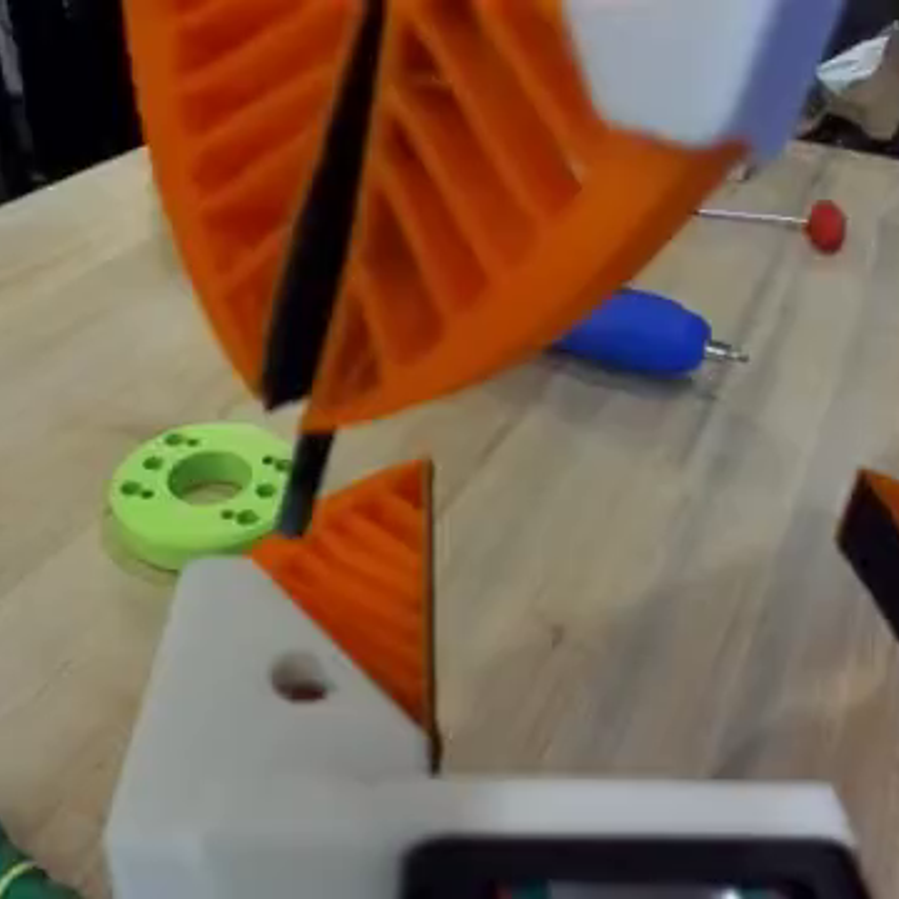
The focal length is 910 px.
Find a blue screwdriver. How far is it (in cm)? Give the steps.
Location: (640, 335)
Edge pixels: (646, 374), (661, 298)
Size in pixels = √((661 − 646)² + (374 − 298)²) = 77 px
Actual size ≈ 4.3 cm
Depth = focal length × actual size / size in pixels = 910 × 4.3 / 77 = 50.8 cm
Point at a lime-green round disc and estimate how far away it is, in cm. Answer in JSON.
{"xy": [201, 483], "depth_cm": 43.5}
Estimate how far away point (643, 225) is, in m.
0.110
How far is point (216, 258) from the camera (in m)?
0.139
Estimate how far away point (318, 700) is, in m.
0.109
